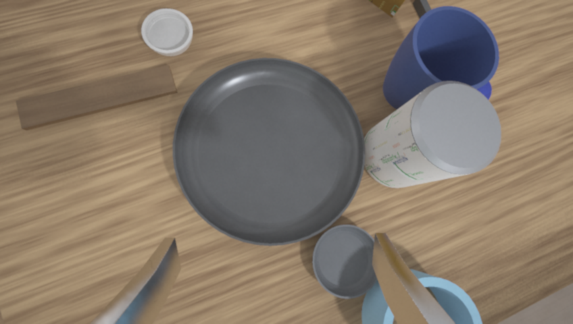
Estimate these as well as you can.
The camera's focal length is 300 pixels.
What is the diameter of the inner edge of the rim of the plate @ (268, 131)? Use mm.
182
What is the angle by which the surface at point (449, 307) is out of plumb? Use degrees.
0
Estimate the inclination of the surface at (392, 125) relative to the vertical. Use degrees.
0
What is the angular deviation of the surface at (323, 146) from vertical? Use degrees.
90
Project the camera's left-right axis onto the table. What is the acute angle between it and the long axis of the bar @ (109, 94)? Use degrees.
18
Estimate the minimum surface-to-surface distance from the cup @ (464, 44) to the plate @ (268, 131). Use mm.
45
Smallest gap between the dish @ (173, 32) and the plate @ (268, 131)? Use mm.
49
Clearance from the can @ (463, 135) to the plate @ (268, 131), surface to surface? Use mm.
4
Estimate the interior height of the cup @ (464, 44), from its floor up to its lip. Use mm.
87
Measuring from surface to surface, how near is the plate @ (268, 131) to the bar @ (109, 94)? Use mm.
27
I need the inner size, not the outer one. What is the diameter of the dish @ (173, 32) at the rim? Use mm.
45
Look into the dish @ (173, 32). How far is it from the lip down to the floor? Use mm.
9
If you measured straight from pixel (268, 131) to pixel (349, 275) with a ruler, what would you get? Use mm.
166
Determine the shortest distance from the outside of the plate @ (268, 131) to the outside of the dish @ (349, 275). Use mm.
6
